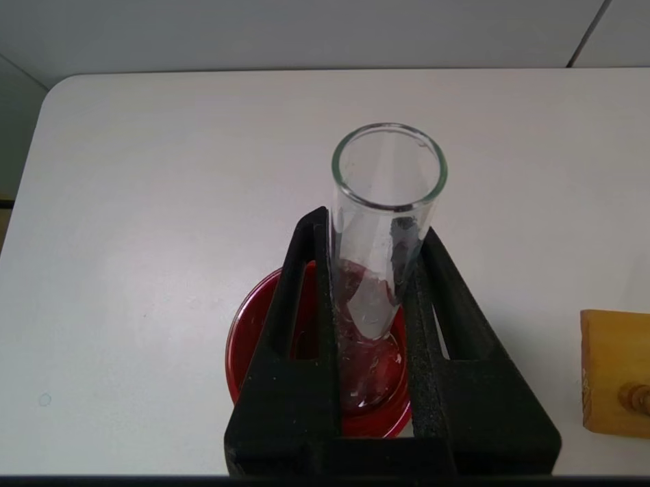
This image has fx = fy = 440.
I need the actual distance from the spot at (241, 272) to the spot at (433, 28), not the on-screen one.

196 millimeters.

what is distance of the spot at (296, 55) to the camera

308 millimeters.

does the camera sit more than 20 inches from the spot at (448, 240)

No.

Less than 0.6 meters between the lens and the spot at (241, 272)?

Yes.

